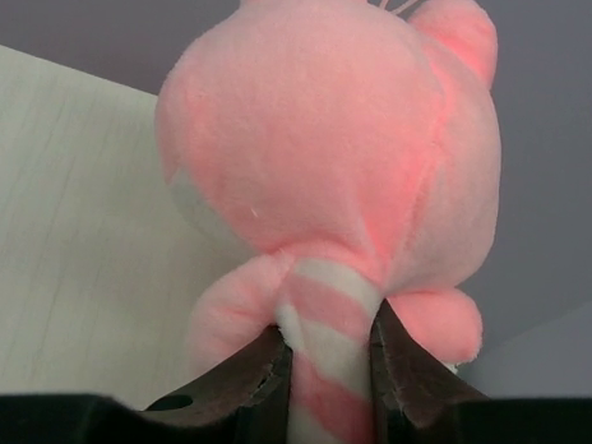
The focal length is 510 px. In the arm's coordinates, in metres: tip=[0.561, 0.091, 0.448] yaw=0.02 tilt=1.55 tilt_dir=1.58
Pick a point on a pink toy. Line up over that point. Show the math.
Pink toy: at (327, 128)
Where the gripper would land: (339, 306)
Gap right in the image ≈ -0.026 m
Gap up in the image ≈ 0.017 m
Image right, in the arm's axes = (cos(yaw), sin(yaw)) = (cos(0.02), sin(0.02)) = (1.000, 0.020)
Image up, in the arm's axes = (-sin(yaw), cos(yaw)) = (-0.020, 1.000)
Move = gap right * image right + gap up * image up = -0.026 * (1.000, 0.020) + 0.017 * (-0.020, 1.000) = (-0.026, 0.016) m
New position = tip + move = (0.561, 0.091) + (-0.026, 0.016) = (0.535, 0.107) m
Length of the move = sqrt((-0.026)^2 + 0.016^2) = 0.031 m
Already lined up (within 0.02 m)? 0.031 >= 0.02, so no
